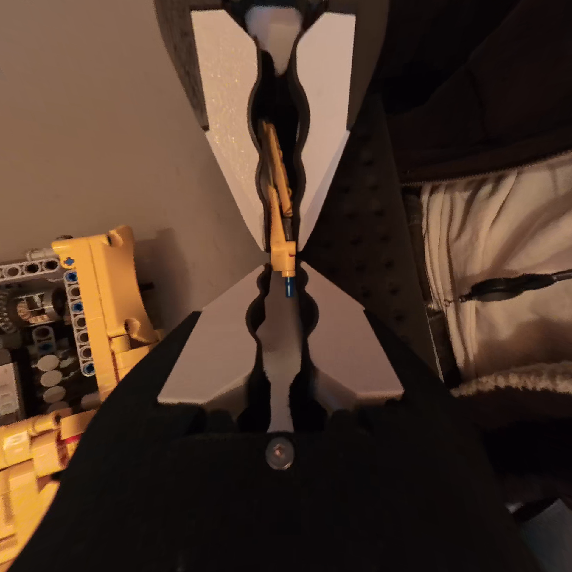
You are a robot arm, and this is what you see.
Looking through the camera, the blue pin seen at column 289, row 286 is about 0.13 meters away.
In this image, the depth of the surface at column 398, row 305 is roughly 0.19 meters.
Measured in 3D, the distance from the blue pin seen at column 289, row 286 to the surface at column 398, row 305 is 0.10 meters.
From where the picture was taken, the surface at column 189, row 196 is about 0.19 meters away.
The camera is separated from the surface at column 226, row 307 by 0.10 meters.
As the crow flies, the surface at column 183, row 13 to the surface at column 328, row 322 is 0.13 meters.
